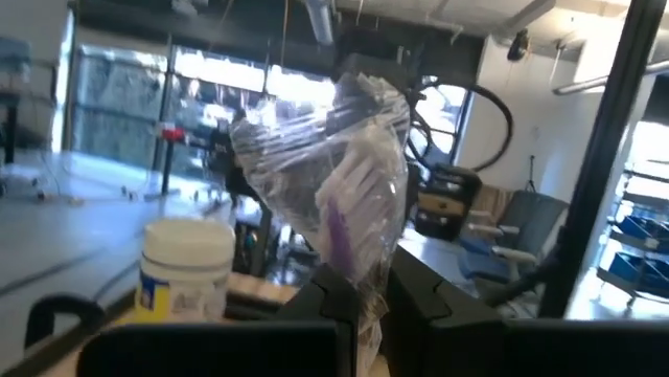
How far back from the lens is the spot at (247, 298)? Use centimetres. Answer: Around 67 cm
How far back from the lens is the spot at (489, 265)? Use centimetres. Answer: Around 241 cm
How far back from the lens is the spot at (427, 298)? Use centimetres. Answer: Around 7 cm
How far back from the lens is the spot at (274, 311)? Use centimetres. Answer: Around 64 cm
